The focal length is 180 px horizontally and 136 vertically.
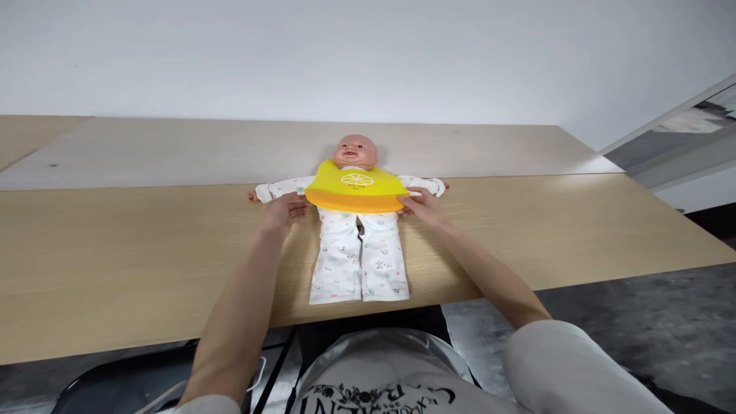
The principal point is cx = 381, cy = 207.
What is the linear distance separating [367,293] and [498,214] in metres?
0.40

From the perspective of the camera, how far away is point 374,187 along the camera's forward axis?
1.297 feet

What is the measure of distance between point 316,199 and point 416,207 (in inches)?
7.85

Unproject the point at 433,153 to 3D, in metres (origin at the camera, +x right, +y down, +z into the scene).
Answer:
(0.177, -0.245, 0.613)

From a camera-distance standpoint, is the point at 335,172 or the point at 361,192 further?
the point at 335,172

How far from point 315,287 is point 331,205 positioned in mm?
201

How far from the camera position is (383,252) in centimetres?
33.2

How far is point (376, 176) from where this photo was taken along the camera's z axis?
43.5 cm

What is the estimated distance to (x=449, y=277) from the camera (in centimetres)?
37.1

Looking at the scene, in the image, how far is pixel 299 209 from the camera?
39.4cm

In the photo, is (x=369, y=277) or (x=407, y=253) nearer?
(x=369, y=277)

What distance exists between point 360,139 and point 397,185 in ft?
0.60

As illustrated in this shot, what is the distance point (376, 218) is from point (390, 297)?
0.588 feet

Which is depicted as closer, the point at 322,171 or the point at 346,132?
the point at 322,171

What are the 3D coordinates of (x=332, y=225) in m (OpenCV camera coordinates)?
(-0.095, 0.045, 0.345)

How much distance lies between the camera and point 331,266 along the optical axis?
32.4cm

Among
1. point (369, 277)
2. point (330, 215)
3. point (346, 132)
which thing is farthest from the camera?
point (346, 132)

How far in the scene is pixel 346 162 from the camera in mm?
422

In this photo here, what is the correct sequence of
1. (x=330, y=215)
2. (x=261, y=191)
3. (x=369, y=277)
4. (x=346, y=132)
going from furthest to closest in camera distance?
(x=346, y=132), (x=261, y=191), (x=330, y=215), (x=369, y=277)

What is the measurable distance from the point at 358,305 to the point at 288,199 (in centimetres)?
28.2

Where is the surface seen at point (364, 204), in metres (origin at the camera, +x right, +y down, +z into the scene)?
(-0.036, -0.008, 0.364)

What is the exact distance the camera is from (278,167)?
21.01 inches

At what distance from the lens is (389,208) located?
0.37m
